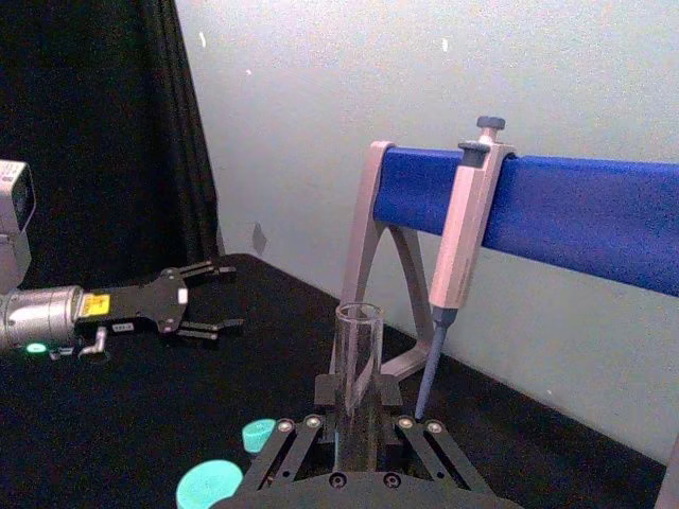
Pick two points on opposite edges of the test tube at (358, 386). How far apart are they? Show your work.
True size ~ 1.4 cm
Edges: (338, 386), (378, 387)
Size in pixels = sqrt((378 - 338)**2 + (387 - 386)**2) = 40 px
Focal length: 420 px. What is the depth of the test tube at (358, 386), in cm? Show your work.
Distance from the camera = focal length * true size / size in pixels = 420 * 1.4 / 40 = 14.7 cm
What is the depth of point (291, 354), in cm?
55.3
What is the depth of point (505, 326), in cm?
45.8
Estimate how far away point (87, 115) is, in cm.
85.4
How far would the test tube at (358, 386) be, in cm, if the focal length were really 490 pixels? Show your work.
Distance from the camera = focal length * true size / size in pixels = 490 * 1.4 / 40 = 17.1 cm
